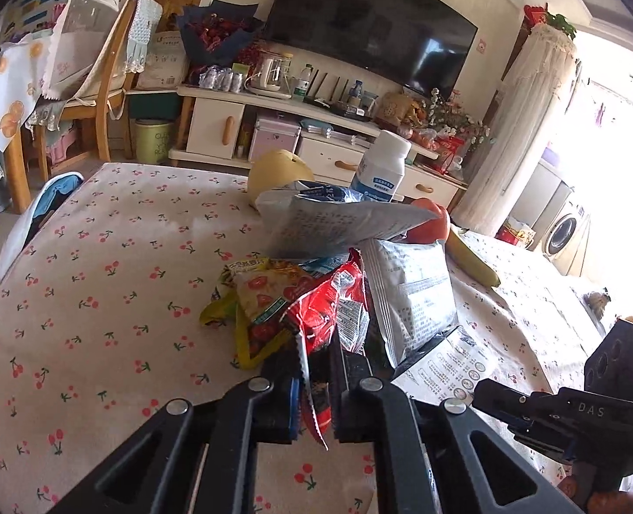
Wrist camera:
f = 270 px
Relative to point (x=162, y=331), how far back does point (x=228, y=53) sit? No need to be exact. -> 803 millimeters
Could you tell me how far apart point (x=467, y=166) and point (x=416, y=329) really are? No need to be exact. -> 1940 millimeters
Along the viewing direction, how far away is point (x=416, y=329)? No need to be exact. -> 182 millimeters
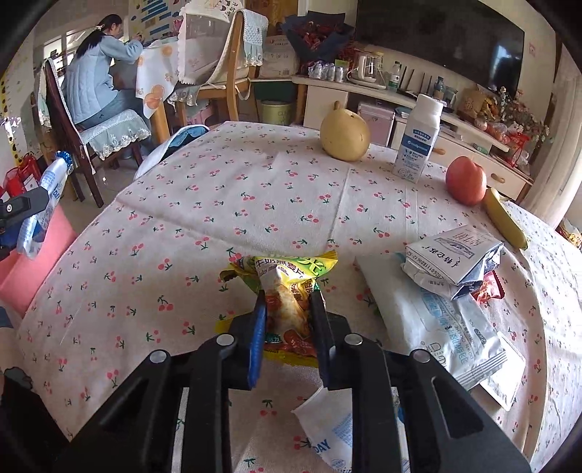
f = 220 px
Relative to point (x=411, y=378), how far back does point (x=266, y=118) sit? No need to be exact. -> 1311 millimeters
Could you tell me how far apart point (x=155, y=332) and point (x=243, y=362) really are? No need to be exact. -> 120 millimeters
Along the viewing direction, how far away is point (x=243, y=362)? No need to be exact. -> 68 millimeters
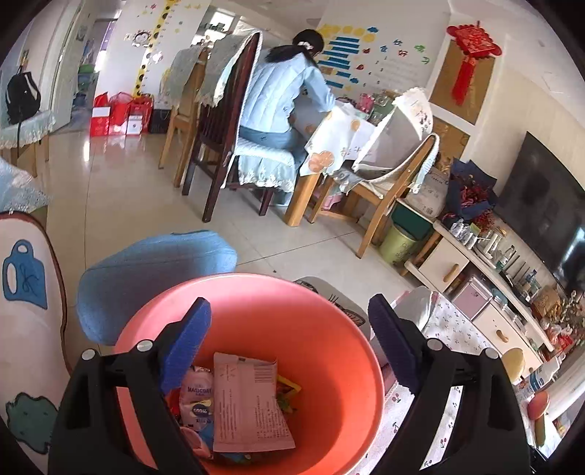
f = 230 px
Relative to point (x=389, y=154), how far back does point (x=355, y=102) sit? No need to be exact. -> 190 millimeters
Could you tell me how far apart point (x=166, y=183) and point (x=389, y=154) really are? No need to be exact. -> 1425 millimeters
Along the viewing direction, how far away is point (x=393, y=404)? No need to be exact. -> 187 millimeters
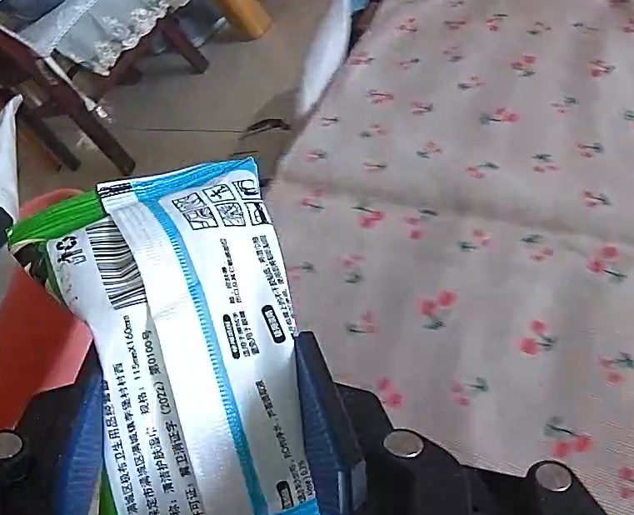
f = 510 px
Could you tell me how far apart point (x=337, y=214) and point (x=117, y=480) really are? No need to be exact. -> 188 millimeters
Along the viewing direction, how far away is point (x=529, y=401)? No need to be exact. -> 176 millimeters
